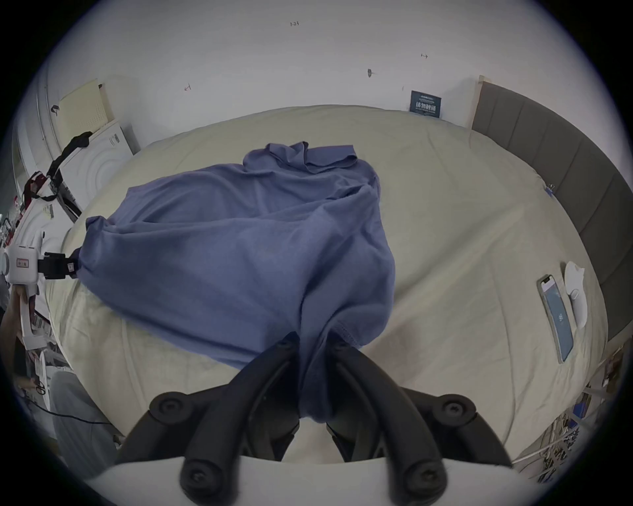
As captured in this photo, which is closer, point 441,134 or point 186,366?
point 186,366

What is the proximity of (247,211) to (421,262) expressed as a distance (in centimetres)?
21.6

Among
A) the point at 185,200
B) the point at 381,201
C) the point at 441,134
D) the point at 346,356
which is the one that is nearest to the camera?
the point at 346,356

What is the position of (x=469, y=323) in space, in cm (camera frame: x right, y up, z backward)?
(15.0, -6.9, -13.5)

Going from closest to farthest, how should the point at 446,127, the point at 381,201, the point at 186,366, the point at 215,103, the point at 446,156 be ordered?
the point at 186,366, the point at 381,201, the point at 446,156, the point at 446,127, the point at 215,103

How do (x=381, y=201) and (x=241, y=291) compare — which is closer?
(x=241, y=291)

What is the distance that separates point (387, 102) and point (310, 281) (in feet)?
3.347

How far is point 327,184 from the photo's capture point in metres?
0.229

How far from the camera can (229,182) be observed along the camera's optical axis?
0.848 ft

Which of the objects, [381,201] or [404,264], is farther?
[381,201]

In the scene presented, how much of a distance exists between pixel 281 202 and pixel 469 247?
0.812ft

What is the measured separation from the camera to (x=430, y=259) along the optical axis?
18.0 cm

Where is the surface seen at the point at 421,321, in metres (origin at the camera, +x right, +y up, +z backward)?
(0.094, -0.061, -0.144)

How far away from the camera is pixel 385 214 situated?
8.66 inches

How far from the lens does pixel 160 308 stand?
142mm

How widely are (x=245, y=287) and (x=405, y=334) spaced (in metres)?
0.140

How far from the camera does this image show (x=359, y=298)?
12.8 centimetres

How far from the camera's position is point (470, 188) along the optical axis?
0.253m

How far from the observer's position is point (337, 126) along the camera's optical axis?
0.438m

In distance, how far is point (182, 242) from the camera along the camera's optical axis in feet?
0.545

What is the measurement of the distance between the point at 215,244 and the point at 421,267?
207 mm

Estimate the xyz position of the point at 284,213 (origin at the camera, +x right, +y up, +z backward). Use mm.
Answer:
(-35, 43, -199)

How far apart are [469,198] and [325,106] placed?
2.342ft
